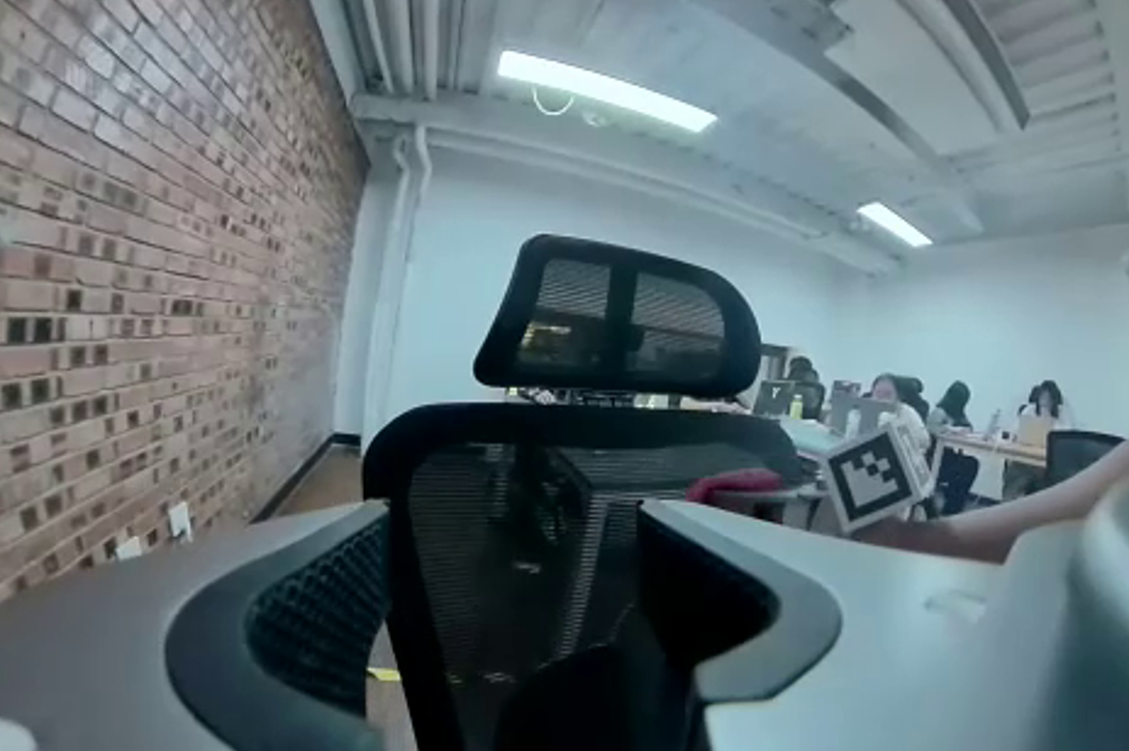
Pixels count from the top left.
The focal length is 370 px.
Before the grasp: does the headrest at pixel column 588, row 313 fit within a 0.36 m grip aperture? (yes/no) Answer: Yes
